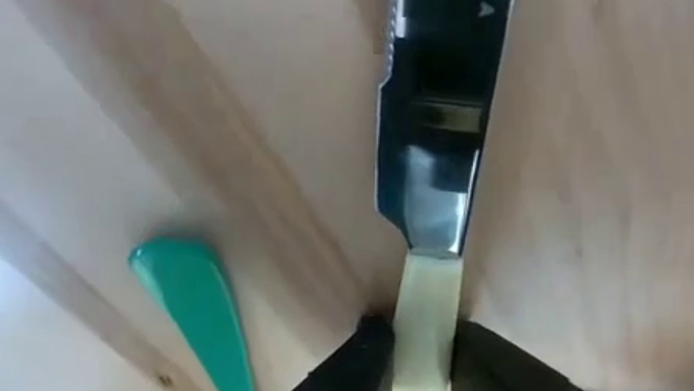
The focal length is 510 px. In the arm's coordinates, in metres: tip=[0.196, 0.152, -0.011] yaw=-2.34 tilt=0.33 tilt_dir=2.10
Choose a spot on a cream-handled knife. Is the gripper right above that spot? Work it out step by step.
Cream-handled knife: at (424, 341)
Spot straight below the gripper: (424, 340)
Gap right in the image ≈ 0.000 m
Gap up in the image ≈ 0.016 m
Image right, in the arm's axes = (cos(yaw), sin(yaw)) = (cos(-2.34), sin(-2.34)) = (-0.696, -0.718)
Image up, in the arm's axes = (-sin(yaw), cos(yaw)) = (0.718, -0.696)
Move = gap right × image right + gap up × image up = 0.000 × (-0.696, -0.718) + 0.016 × (0.718, -0.696) = (0.011, -0.011) m
New position = tip + move = (0.196, 0.152) + (0.011, -0.011) = (0.207, 0.141) m
Length of the move = √(0.011² + (-0.011)²) = 0.016 m
Lined up (within 0.02 m)? 0.016 < 0.02, so yes
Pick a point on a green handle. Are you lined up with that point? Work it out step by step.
Green handle: at (199, 329)
Spot straight below the gripper: (424, 340)
Gap right in the image ≈ -0.041 m
Gap up in the image ≈ 0.016 m
Image right, in the arm's axes = (cos(yaw), sin(yaw)) = (cos(-2.34), sin(-2.34)) = (-0.696, -0.718)
Image up, in the arm's axes = (-sin(yaw), cos(yaw)) = (0.718, -0.696)
Move = gap right × image right + gap up × image up = -0.041 × (-0.696, -0.718) + 0.016 × (0.718, -0.696) = (0.040, 0.018) m
New position = tip + move = (0.196, 0.152) + (0.040, 0.018) = (0.236, 0.170) m
Length of the move = √(0.040² + 0.018²) = 0.044 m
Lined up (within 0.02 m)? 0.044 ≥ 0.02, so no
